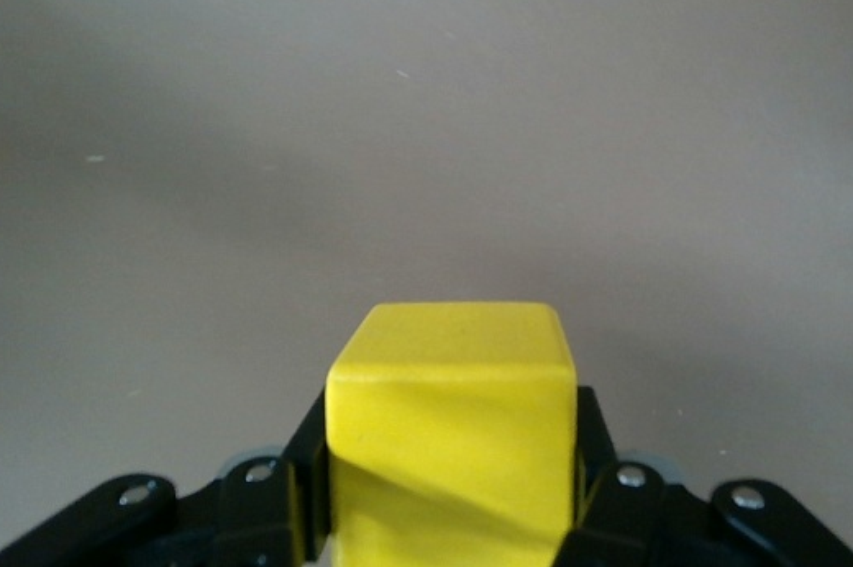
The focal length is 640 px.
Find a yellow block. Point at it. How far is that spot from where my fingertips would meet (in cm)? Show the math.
Where the fingertips would meet: at (464, 420), depth ~ 16.4 cm
Yellow block: at (448, 395), depth ~ 12.8 cm
Ahead = object depth - fingertip depth = 12.8 - 16.4 = -3.6 cm
Right of the fingertips ~ -0.1 cm
Down from the fingertips ~ -1.8 cm
Straight-line distance = sqrt(ahead**2 + right**2 + down**2) = sqrt((-3.6)**2 + (-0.1)**2 + (-1.8)**2) = 4.0 cm
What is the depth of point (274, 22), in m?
0.35
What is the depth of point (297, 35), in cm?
35.2
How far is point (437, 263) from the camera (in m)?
0.37
